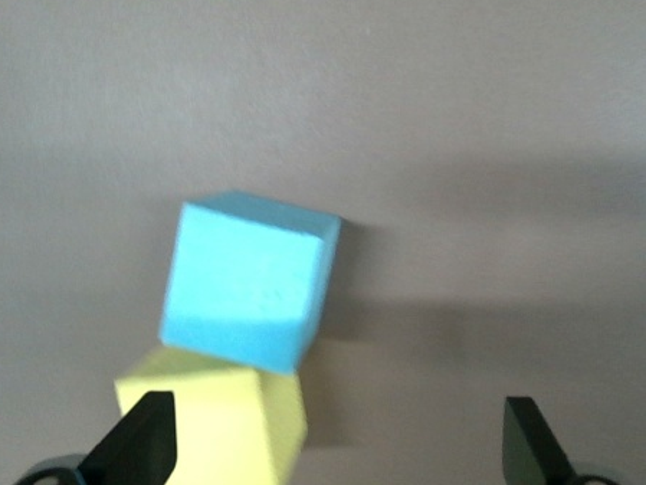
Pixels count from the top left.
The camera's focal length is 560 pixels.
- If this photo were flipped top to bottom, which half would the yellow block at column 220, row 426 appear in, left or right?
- left
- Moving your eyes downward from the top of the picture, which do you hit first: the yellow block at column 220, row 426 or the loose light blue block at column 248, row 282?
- the loose light blue block
